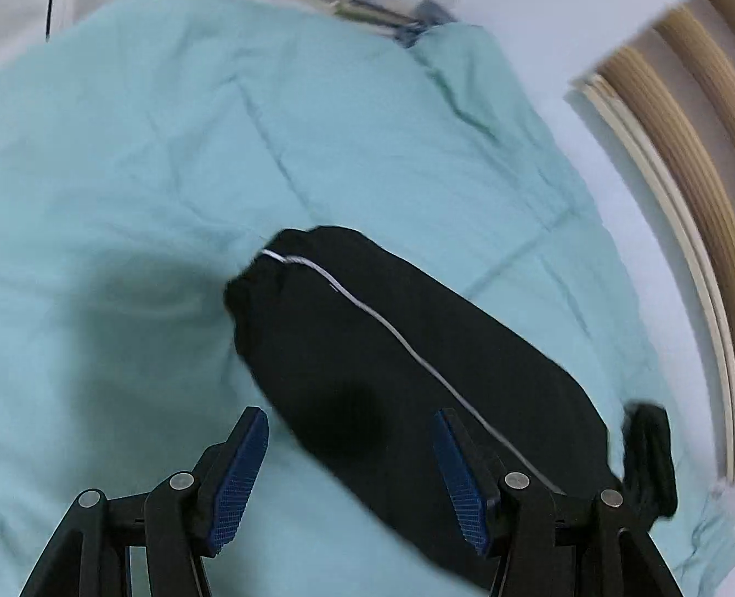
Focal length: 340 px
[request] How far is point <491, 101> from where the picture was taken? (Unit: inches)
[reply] 19.9 inches
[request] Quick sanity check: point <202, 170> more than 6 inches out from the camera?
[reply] Yes
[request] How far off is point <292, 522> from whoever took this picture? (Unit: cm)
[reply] 15.7 centimetres
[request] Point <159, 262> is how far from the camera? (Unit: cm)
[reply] 17.3 centimetres
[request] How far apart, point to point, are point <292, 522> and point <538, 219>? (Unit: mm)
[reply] 529 millimetres
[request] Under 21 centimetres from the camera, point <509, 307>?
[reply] No
